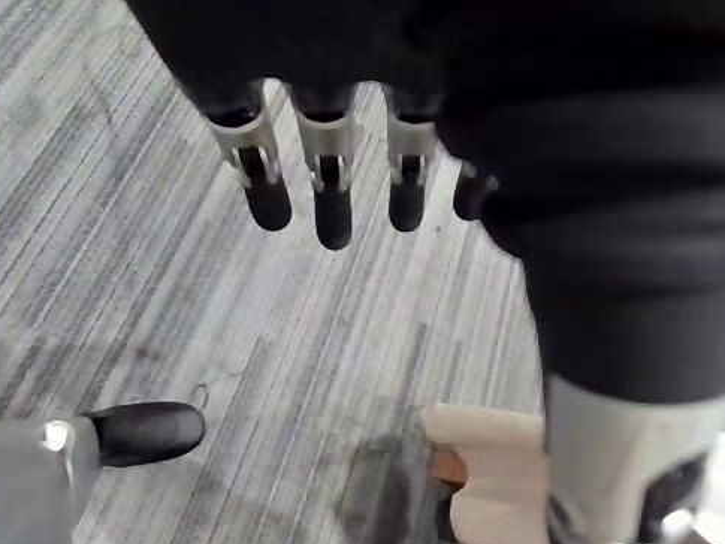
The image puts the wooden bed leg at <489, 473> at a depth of 49.2 centimetres.
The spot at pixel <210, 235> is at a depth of 63.3 centimetres.
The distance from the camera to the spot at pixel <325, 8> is 6.9 centimetres.
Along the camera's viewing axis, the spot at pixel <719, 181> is 5.0 centimetres out.
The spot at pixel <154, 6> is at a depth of 7.6 centimetres.
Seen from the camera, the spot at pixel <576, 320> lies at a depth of 6.3 centimetres.
